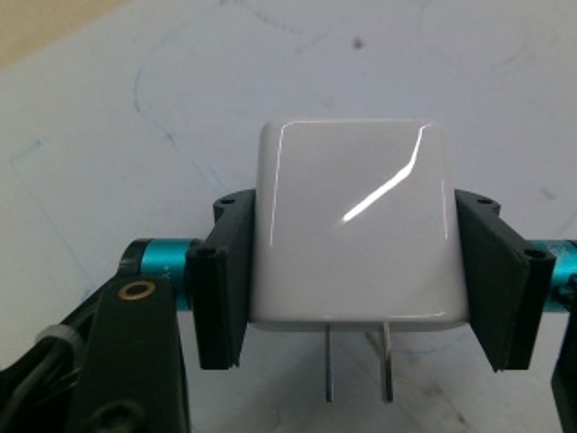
Along the camera's viewing axis, pixel <576, 237> is 0.129 metres out.
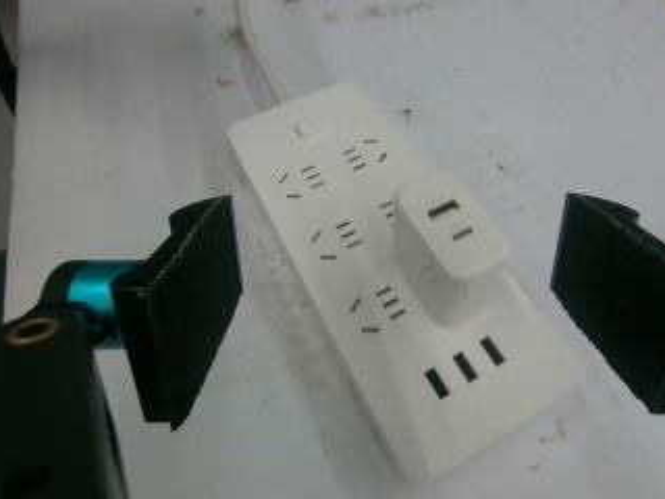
Along the camera's viewing axis, the charger at <445, 254> is 0.161 metres out.
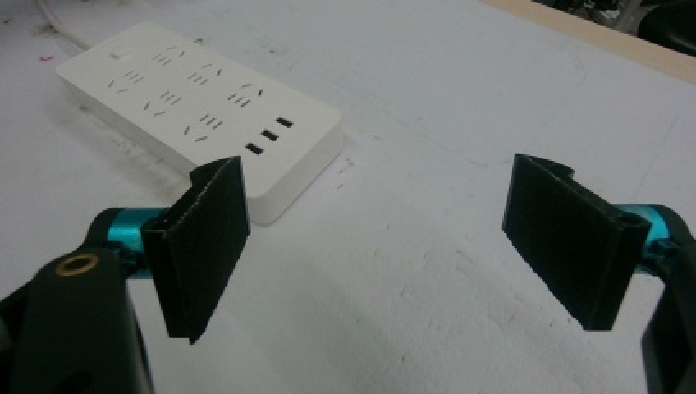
Along the camera's viewing axis, the power strip at <197, 107> is 0.241 metres out.
